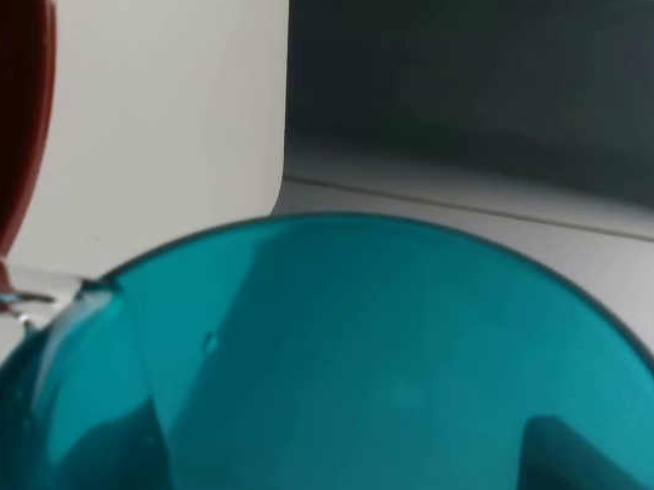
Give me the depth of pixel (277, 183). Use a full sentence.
The camera sees pixel (277, 183) at a depth of 24 in.
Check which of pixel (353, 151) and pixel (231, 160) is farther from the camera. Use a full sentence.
From the camera's viewpoint, the farther of pixel (353, 151) and pixel (231, 160) is pixel (353, 151).
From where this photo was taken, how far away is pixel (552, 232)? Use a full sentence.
Pixel (552, 232) is at a depth of 26 in.
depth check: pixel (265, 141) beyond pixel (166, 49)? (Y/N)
Y
